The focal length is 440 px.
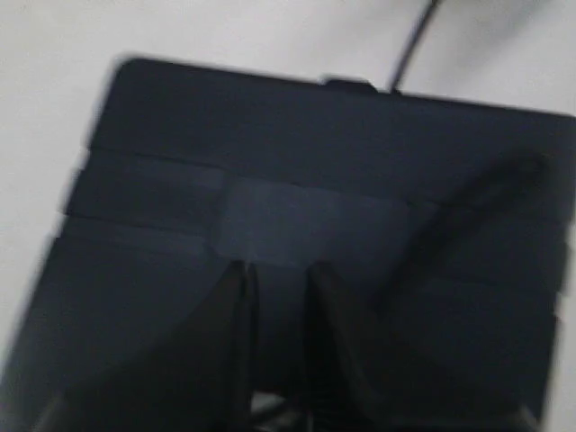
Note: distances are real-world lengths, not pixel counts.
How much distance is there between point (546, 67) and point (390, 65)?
0.104 metres

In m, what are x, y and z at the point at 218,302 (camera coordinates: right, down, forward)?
(-0.014, 0.022, 0.091)

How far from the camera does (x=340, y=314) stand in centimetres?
9.1

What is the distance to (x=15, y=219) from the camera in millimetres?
299

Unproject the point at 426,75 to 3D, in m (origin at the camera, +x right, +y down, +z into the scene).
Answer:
(0.096, -0.083, 0.307)

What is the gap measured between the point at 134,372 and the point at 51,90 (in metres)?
0.315

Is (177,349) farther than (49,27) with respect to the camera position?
No

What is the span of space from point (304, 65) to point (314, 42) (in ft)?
0.062

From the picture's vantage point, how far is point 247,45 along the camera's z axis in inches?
12.69

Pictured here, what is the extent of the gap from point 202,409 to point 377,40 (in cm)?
30.0

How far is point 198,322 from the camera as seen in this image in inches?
3.25

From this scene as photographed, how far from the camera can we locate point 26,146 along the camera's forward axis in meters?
0.312

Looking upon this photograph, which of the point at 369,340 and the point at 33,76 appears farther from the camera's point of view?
the point at 33,76

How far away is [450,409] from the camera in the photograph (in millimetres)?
53

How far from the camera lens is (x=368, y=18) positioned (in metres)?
0.320

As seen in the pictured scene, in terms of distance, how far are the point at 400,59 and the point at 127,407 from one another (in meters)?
0.301

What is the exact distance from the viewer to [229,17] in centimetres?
33.0

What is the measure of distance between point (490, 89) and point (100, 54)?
278 millimetres

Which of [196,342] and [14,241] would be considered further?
[14,241]

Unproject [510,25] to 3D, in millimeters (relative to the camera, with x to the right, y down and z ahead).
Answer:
(156, -118, 311)

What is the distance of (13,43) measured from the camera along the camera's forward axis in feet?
1.101
